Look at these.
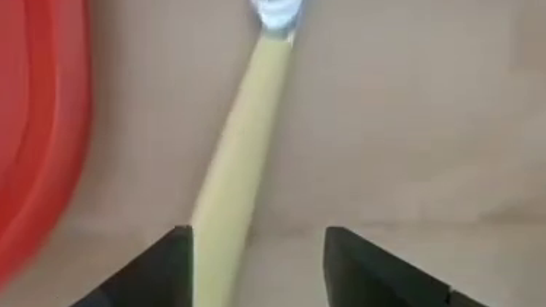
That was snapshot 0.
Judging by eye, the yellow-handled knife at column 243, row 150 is thirteen centimetres from the camera.
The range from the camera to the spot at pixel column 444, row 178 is fourteen centimetres.
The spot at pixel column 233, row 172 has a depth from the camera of thirteen centimetres.
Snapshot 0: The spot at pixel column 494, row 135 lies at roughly fourteen centimetres from the camera.
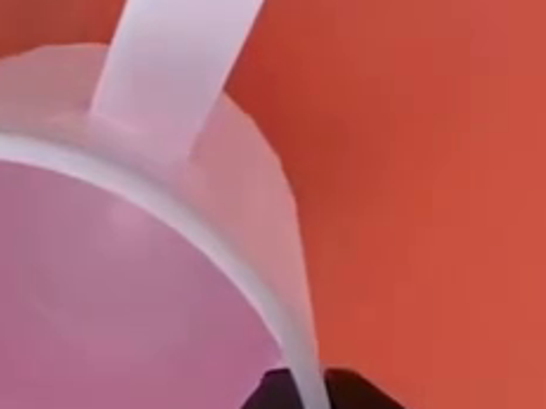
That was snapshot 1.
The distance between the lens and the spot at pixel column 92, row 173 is eight centimetres.
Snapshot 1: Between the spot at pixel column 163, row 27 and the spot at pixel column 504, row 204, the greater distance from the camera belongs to the spot at pixel column 504, row 204.
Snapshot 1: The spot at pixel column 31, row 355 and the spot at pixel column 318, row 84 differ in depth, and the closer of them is the spot at pixel column 31, row 355.
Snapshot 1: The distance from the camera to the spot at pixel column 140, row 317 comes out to fifteen centimetres.
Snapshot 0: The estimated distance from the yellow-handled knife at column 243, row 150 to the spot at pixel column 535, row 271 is ten centimetres.
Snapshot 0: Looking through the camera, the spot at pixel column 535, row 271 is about fifteen centimetres away.
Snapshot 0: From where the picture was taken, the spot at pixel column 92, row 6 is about thirteen centimetres away.
